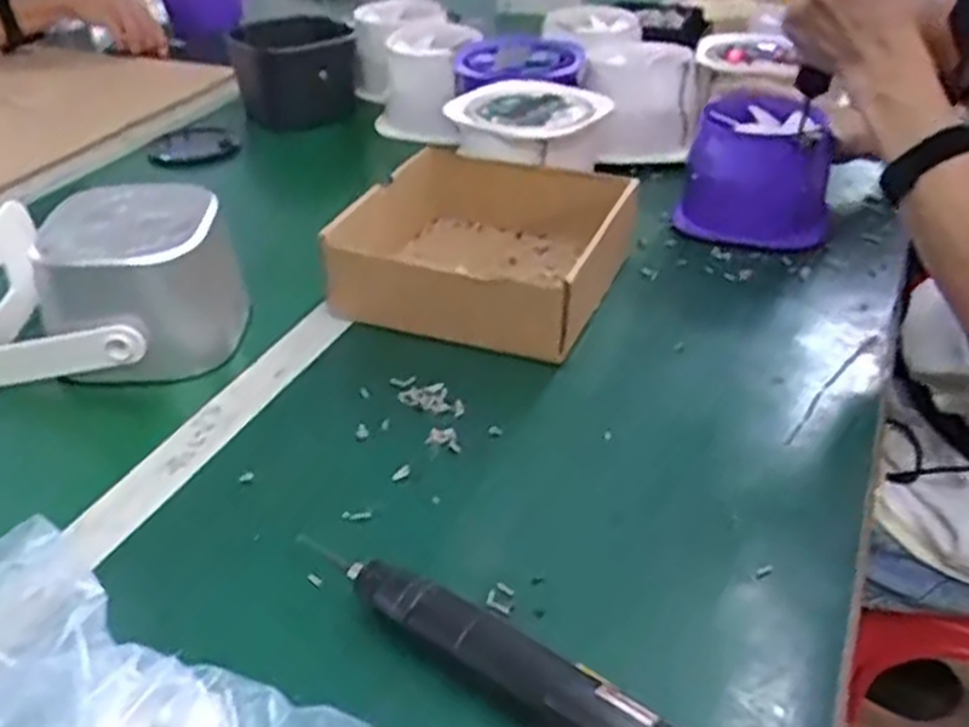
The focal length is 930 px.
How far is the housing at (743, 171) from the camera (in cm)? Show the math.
Edge pixels: (671, 217), (828, 216)
Real size ≈ 14.6 cm
Apparent size = √((828 - 671)² + (217 - 216)²) = 157 px
Distance = focal length · real size / apparent size = 930 · 14.6 / 157 = 86.5 cm
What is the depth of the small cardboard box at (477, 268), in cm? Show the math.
Edge pixels: (334, 218), (616, 276)
Real size ≈ 24.1 cm
Apparent size = √((616 - 334)² + (276 - 218)²) = 288 px
Distance = focal length · real size / apparent size = 930 · 24.1 / 288 = 77.8 cm
